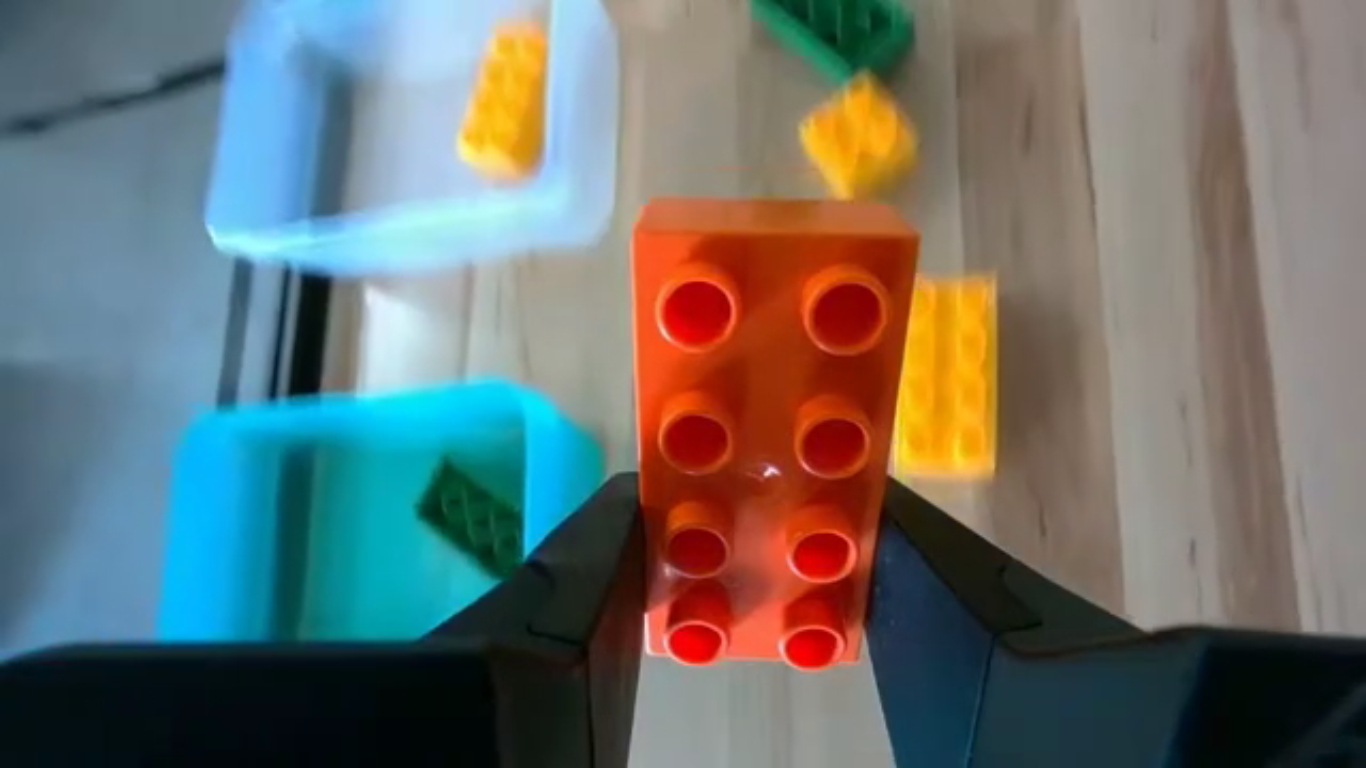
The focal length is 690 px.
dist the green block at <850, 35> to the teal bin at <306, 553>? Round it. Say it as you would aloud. fourteen inches
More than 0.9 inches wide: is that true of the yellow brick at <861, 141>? yes
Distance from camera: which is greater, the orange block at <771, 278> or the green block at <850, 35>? the green block
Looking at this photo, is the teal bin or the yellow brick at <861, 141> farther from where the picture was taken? the teal bin
